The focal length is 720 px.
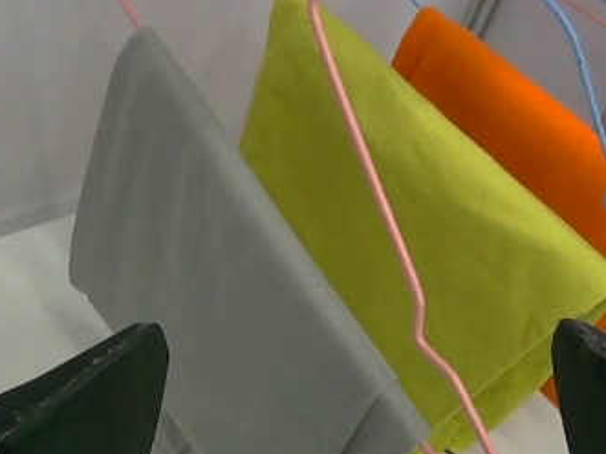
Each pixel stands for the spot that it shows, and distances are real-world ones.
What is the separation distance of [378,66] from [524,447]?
389mm

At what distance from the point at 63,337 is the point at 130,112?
0.28 m

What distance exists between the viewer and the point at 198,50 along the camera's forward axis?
2.414 ft

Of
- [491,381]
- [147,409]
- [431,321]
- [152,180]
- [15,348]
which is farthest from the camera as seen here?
[15,348]

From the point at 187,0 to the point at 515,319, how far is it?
431 millimetres

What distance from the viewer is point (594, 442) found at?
11.9cm

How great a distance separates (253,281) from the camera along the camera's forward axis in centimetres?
36.8

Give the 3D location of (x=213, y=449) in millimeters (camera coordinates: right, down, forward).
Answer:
(-53, 133, 428)

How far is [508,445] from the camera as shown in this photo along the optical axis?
0.65 meters

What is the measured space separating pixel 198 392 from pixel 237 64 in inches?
17.79

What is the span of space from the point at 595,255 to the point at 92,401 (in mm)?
384

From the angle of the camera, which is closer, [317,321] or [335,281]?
[317,321]

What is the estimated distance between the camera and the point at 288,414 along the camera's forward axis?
0.36 metres

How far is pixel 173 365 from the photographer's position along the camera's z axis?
1.469 ft

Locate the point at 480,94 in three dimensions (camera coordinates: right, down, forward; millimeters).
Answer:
(139, -103, 552)

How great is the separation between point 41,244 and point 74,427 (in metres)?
0.62

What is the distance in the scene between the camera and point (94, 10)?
2.042 feet

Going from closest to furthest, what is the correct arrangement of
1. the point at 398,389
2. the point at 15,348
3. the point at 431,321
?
the point at 398,389 → the point at 431,321 → the point at 15,348

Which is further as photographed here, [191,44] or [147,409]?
[191,44]

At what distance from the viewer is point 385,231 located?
48.9cm

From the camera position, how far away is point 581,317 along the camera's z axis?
439 millimetres

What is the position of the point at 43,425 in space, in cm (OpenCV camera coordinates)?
(-3.4, 2.6, 9.5)

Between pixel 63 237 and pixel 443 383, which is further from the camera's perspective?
pixel 63 237
